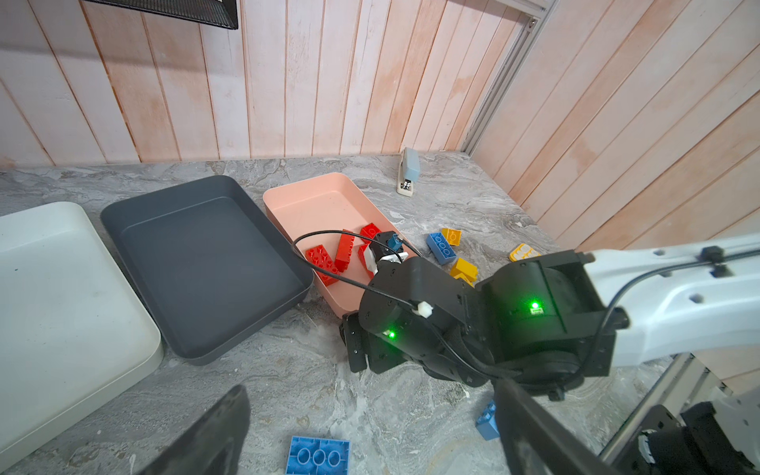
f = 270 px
**Question:** What advance is still needed to bring the fingertips level with the blue brick? I need it in cm. Round it. Tell me briefly.
**Answer:** The blue brick: 10 centimeters.

**Question:** In the wrist view, how should the gripper be shifted to sit in line with the blue brick? I need it in cm. Round it. Answer in a sentence.
**Answer:** Move the gripper 5 centimeters left and 23 centimeters down.

